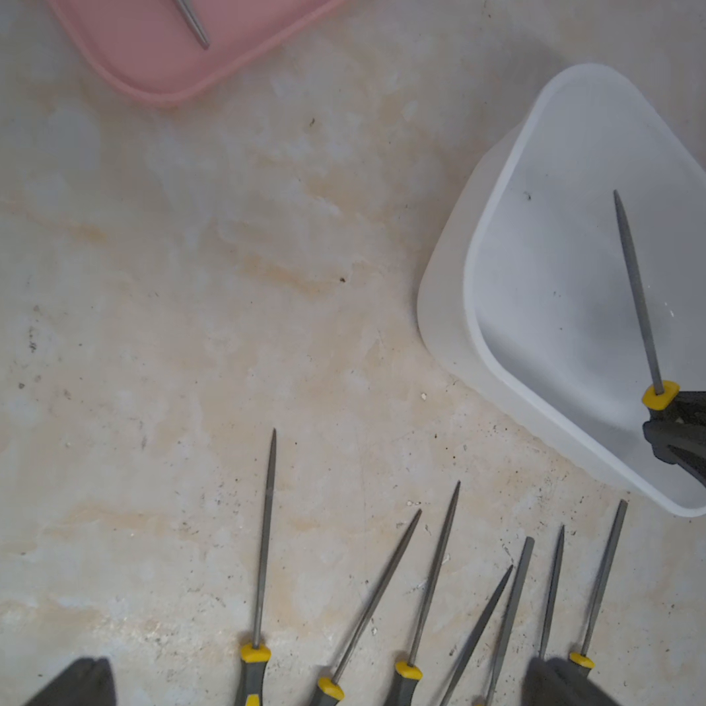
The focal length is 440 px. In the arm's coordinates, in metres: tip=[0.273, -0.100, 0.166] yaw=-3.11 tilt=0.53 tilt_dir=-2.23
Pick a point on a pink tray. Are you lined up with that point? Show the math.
Pink tray: pixel (134, 39)
Spot straight below the gripper: (201, 494)
Offset right in the image ≈ -0.027 m
Offset up in the image ≈ 0.208 m
Image right, in the arm's axes = (cos(yaw), sin(yaw)) = (cos(-3.11), sin(-3.11)) = (-1.000, -0.032)
Image up, in the arm's axes = (-sin(yaw), cos(yaw)) = (0.032, -1.000)
Move = offset right × image right + offset up × image up = -0.027 × (-1.000, -0.032) + 0.208 × (0.032, -1.000) = (0.034, -0.207) m
Target = tip + move = (0.273, -0.100) + (0.034, -0.207) = (0.307, -0.307) m
Length of the move = √(0.034² + (-0.207)²) = 0.210 m
Lined up (within 0.02 m)? 0.210 ≥ 0.02, so no
